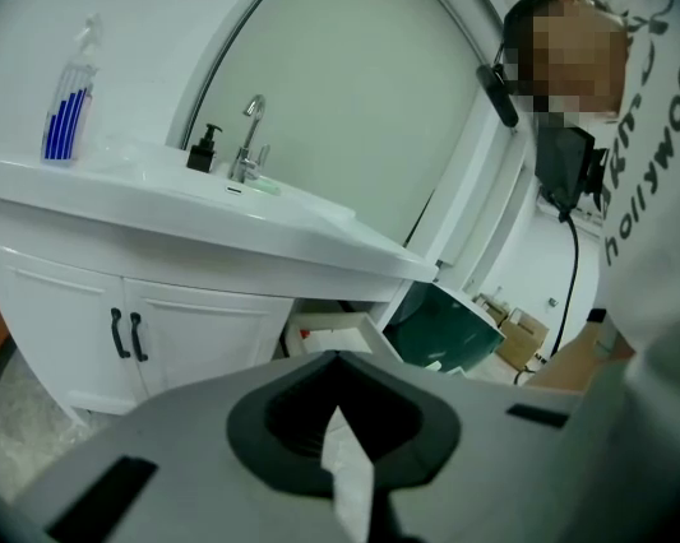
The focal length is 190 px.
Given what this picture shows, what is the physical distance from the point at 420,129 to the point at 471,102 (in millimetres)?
728

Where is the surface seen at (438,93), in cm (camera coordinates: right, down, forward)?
(68.1, -121.9, 92.5)

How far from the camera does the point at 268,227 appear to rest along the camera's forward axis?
9.09 inches

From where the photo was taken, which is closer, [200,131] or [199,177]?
[199,177]

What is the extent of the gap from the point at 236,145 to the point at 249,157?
11.66 inches

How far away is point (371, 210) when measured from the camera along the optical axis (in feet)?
3.99

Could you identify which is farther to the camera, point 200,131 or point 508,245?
point 508,245

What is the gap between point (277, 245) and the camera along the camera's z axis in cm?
25.0

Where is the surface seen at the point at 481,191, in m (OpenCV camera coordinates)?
(1.574, -0.866, 1.735)

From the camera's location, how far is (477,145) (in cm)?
111.0

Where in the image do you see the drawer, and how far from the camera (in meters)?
(337, 335), 0.522 meters

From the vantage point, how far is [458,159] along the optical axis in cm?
123.2

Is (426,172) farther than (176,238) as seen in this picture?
Yes

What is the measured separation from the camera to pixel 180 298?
0.837 feet

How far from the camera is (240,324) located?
336mm

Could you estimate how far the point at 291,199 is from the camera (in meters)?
0.67

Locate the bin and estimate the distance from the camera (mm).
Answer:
(443, 328), 972 mm

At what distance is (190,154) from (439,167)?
1576 millimetres

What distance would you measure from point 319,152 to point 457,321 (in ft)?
3.69
